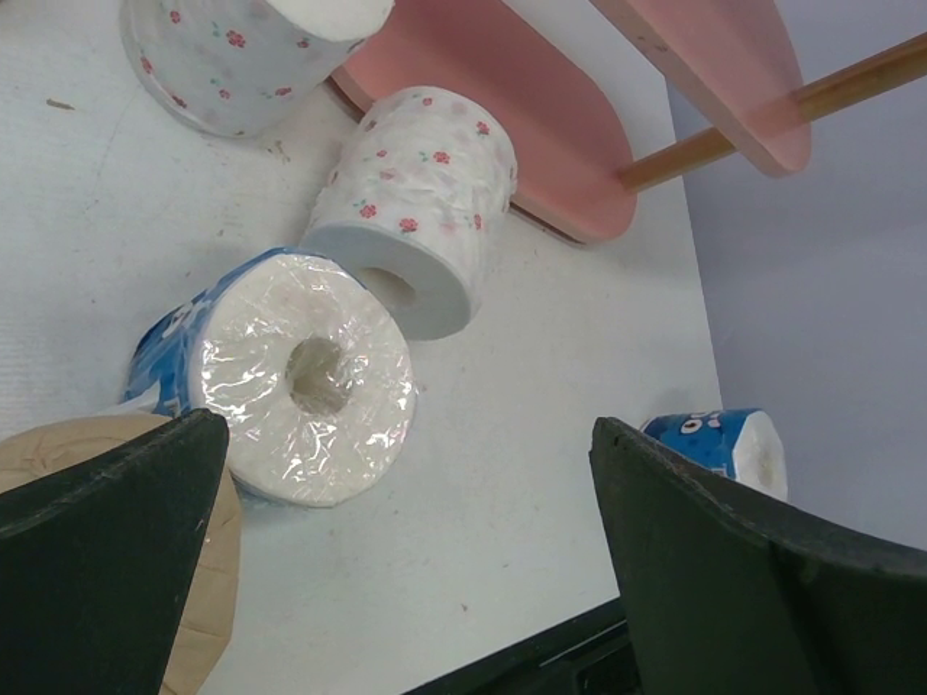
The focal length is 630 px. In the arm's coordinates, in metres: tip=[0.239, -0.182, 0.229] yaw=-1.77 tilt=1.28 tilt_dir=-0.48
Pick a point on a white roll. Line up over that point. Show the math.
White roll: pixel (278, 354)
Spot straight below the gripper: (118, 478)
Gap right in the image ~ 0.025 m
Gap up in the image ~ 0.047 m
Image right, in the arm's axes = (cos(yaw), sin(yaw)) = (cos(-1.77), sin(-1.77)) = (-0.198, -0.980)
Image up, in the arm's axes = (-sin(yaw), cos(yaw)) = (0.980, -0.198)
Move = gap right * image right + gap up * image up = 0.025 * (-0.198, -0.980) + 0.047 * (0.980, -0.198) = (0.041, -0.034) m
Target = tip + move = (0.239, -0.182) + (0.041, -0.034) = (0.280, -0.216) m
Distance to move = sqrt(0.041**2 + (-0.034)**2) = 0.053 m
Lined up already (within 0.02 m)? 0.053 >= 0.02, so no
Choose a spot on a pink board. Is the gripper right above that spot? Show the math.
Pink board: pixel (462, 47)
Spot straight below the gripper: (118, 478)
Gap right in the image ~ 0.200 m
Gap up in the image ~ 0.354 m
Image right, in the arm's axes = (cos(yaw), sin(yaw)) = (cos(-1.77), sin(-1.77)) = (-0.198, -0.980)
Image up, in the arm's axes = (-sin(yaw), cos(yaw)) = (0.980, -0.198)
Move = gap right * image right + gap up * image up = 0.200 * (-0.198, -0.980) + 0.354 * (0.980, -0.198) = (0.307, -0.266) m
Target = tip + move = (0.239, -0.182) + (0.307, -0.266) = (0.546, -0.448) m
Distance to move = sqrt(0.307**2 + (-0.266)**2) = 0.406 m
Lined up (within 0.02 m)? 0.406 >= 0.02, so no
